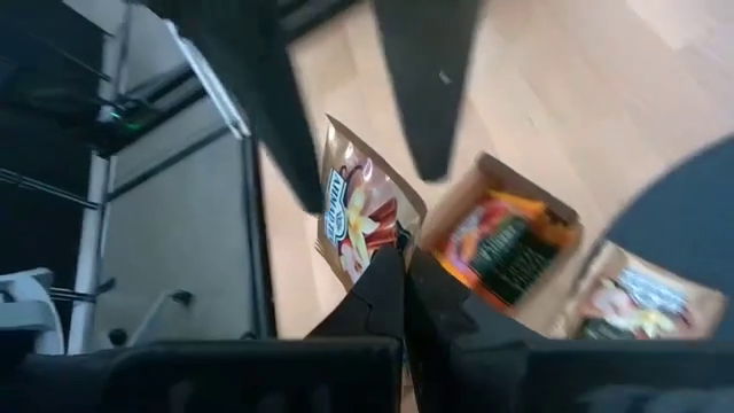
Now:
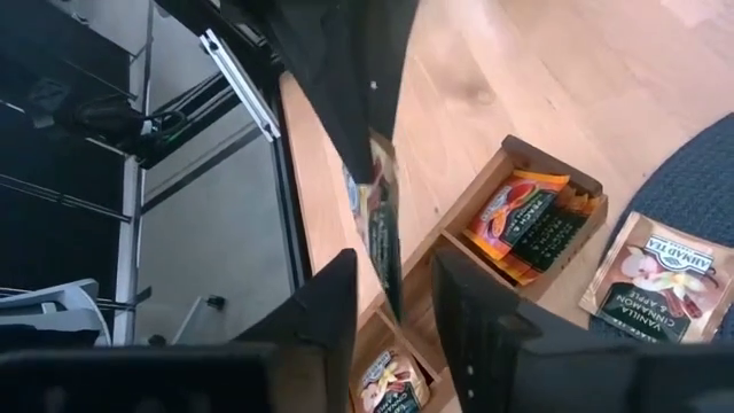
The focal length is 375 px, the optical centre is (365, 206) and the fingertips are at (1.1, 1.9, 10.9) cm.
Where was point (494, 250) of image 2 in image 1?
[462, 277]
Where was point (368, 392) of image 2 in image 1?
out of view
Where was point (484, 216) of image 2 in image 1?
[453, 236]
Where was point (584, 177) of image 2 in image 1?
[559, 204]
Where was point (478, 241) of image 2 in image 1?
[446, 264]
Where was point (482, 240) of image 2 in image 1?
[449, 263]
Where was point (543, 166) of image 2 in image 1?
[517, 189]
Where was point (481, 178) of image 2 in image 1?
[452, 196]
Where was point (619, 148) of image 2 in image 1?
[598, 174]
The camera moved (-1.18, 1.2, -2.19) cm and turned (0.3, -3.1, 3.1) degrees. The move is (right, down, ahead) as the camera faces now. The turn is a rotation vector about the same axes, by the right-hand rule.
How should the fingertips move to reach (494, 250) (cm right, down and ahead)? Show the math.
In image 1: (462, 277)
Lens distortion: small
With the camera's turn undone = (462, 277) rotated by (-0.3, 3.1, -3.1) degrees = (488, 274)
Shift in y = 274 - 250 = 24 px
Pixels from centre = 274 - 206 = 68 px
Depth = (focal length · move down - pixels from centre · move ahead) / shift = (375 · 1.2 - 68 · (-2.19)) / 24 = (450 - (-148.92)) / 24 = 598.92 / 24 = 25.0 cm
Right of the camera = (x - centre x) · depth / focal length = (494 - 365) · 25.0 / 375 = 8.6 cm
Down from the camera = (y - centre y) · depth / focal length = (250 - 206) · 25.0 / 375 = 2.9 cm
From the fingertips = (right, down, depth) - fingertips = (8.6, 2.9, 25.0) - (1.1, 1.9, 10.9) = (7.5, 1.0, 14.1) cm
Is that point where the fingertips would close? no
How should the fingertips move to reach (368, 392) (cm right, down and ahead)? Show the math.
In image 1: out of view, so can't triangulate
Depth ≈ 27.5 cm
Right of the camera ≈ 0.2 cm
Down from the camera ≈ 13.8 cm
From the fingertips = (right, down, depth) - fingertips = (0.2, 13.8, 27.5) - (1.1, 1.9, 10.9) = (-0.9, 11.9, 16.6) cm
Is that point where the fingertips would close? no
